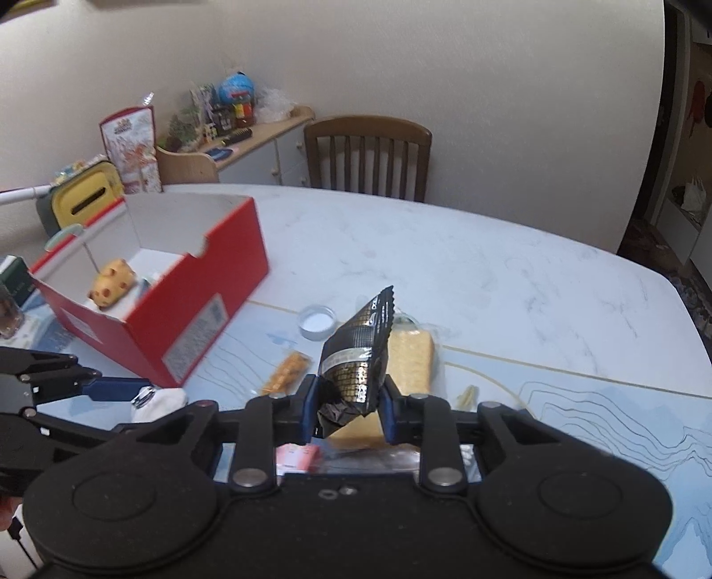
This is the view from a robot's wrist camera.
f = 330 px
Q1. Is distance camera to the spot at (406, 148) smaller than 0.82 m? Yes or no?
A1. No.

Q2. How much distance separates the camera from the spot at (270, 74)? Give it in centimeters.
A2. That's 102.1 cm.

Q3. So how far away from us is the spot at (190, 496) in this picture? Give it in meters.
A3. Depth: 0.047 m.

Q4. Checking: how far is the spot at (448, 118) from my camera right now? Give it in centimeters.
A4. About 96.9 cm.

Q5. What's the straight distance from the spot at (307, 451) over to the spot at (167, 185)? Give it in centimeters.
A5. Around 78.1 cm.

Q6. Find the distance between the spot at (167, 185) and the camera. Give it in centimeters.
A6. 72.4 cm.

